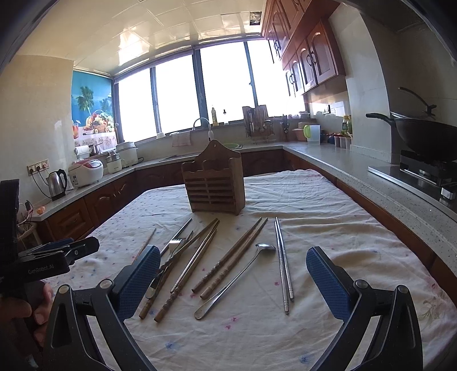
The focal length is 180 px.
For a two-finger grasp, how wide is the brown wooden utensil holder?
A) 292 mm B) 155 mm
B) 155 mm
Quick one: the brown wooden utensil holder or the spoon at (203, 309), which is farther out from the camera?
A) the brown wooden utensil holder B) the spoon
A) the brown wooden utensil holder
I'd like to know the distance between the brown wooden utensil holder at (213, 178) and the spoon at (203, 309).
A) 300 mm B) 661 mm C) 1453 mm D) 3196 mm
A) 300 mm
